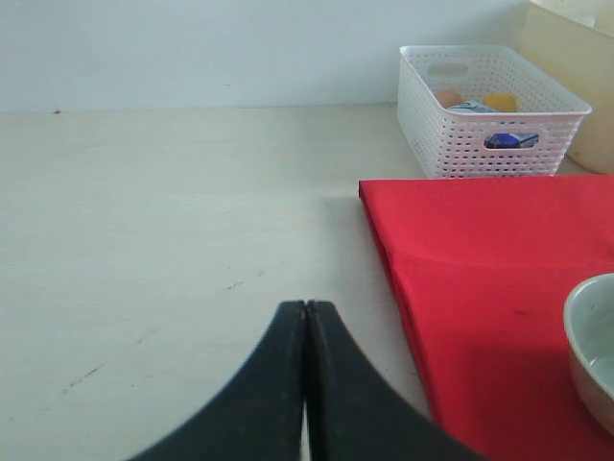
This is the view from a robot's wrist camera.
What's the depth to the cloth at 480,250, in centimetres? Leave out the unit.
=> 39.9
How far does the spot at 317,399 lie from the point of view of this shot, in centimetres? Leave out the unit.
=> 8.7
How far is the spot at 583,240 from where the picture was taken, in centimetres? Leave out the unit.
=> 41.3
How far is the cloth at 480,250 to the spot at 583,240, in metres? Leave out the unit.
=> 0.095
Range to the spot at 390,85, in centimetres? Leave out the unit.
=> 68.5
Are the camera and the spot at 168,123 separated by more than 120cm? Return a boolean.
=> False
